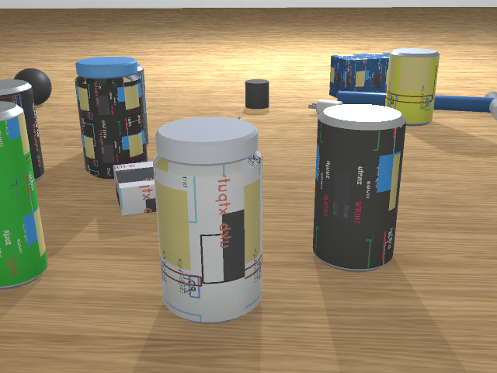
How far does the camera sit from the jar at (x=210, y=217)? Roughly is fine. Depth: 334 millimetres.
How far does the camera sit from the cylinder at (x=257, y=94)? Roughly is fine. Depth: 950 millimetres.
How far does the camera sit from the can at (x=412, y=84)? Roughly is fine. Depth: 819 millimetres.
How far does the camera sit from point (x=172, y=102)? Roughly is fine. Depth: 1013 millimetres.
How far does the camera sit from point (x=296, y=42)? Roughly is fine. Depth: 1906 millimetres.
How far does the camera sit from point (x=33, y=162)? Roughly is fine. Depth: 615 millimetres.
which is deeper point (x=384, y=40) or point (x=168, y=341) Probably point (x=384, y=40).
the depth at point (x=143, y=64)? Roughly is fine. Roughly 1449 millimetres.
